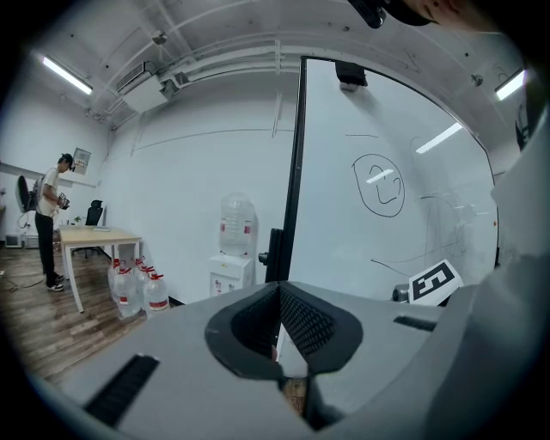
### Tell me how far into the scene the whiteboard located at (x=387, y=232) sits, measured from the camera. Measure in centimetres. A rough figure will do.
~21 cm

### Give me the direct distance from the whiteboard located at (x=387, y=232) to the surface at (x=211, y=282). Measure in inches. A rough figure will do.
~44 in

